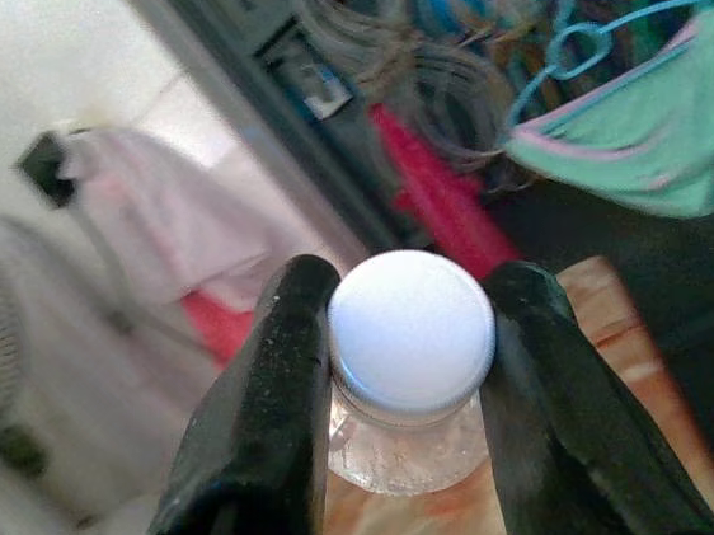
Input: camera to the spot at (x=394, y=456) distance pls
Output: 10.8 cm.
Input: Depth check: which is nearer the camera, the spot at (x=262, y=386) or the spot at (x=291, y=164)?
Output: The spot at (x=262, y=386).
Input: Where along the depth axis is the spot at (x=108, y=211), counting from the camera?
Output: 72.5 cm.
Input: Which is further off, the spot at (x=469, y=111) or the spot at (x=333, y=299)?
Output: The spot at (x=469, y=111).
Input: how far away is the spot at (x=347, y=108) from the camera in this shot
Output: 74.5 cm.
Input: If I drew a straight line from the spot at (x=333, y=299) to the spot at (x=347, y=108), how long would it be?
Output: 69.9 cm.
